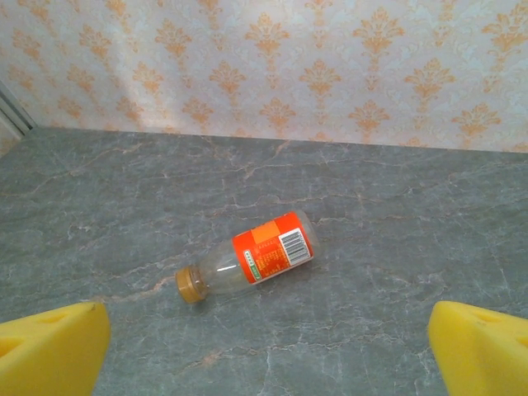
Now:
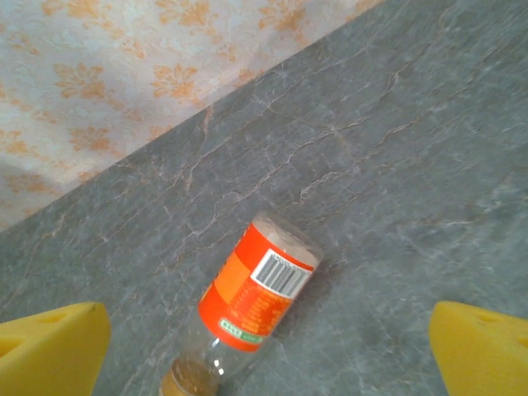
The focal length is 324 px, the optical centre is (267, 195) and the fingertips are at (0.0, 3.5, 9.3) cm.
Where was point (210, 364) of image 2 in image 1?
[207, 282]
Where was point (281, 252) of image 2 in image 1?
[304, 233]
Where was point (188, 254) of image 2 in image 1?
[224, 215]
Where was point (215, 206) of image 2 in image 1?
[259, 198]
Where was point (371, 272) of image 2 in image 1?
[339, 282]
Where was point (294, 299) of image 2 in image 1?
[291, 266]
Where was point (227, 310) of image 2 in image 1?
[253, 247]
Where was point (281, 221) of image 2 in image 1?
[309, 221]
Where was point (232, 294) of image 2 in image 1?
[262, 240]
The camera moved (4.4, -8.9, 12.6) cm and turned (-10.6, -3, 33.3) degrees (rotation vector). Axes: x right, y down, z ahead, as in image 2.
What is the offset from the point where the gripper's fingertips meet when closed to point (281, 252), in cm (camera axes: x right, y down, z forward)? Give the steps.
Match in image 1: (304, 233)
Lens distortion: small
Corrected for the turn = (304, 233) rotated by (10.6, 3, -33.3) degrees = (318, 145)
Shift in y = 145 - 252 = -107 px
Pixels from centre = 145 - 195 = -50 px
Depth = (focal length * move down - pixels from centre * move ahead) / shift = (324 * (-8.9) - (-50) * 12.6) / (-107) = (-2883.6 - (-630)) / (-107) = -2253.6 / (-107) = 21.1 cm
Right of the camera = (x - centre x) * depth / focal length = (281 - 267) * 21.1 / 324 = 0.9 cm
Down from the camera = (y - centre y) * depth / focal length = (252 - 195) * 21.1 / 324 = 3.7 cm
Offset = (right, down, depth) - fingertips = (0.9, 3.7, 21.1) - (0.0, 3.5, 9.3) = (0.9, 0.2, 11.8) cm
Is that point where the fingertips would close? no
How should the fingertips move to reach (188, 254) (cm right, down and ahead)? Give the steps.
Match in image 1: (224, 215)
Lens distortion: small
Corrected for the turn = (224, 215) rotated by (10.6, 3, -33.3) degrees = (241, 174)
Shift in y = 174 - 254 = -80 px
Pixels from centre = 174 - 195 = -21 px
Depth = (focal length * move down - pixels from centre * move ahead) / shift = (324 * (-8.9) - (-21) * 12.6) / (-80) = (-2883.6 - (-264.6)) / (-80) = -2619 / (-80) = 32.7 cm
Right of the camera = (x - centre x) * depth / focal length = (188 - 267) * 32.7 / 324 = -8.0 cm
Down from the camera = (y - centre y) * depth / focal length = (254 - 195) * 32.7 / 324 = 6.0 cm
Offset = (right, down, depth) - fingertips = (-8.0, 6.0, 32.7) - (0.0, 3.5, 9.3) = (-8.0, 2.5, 23.4) cm
Is that point where the fingertips would close? no
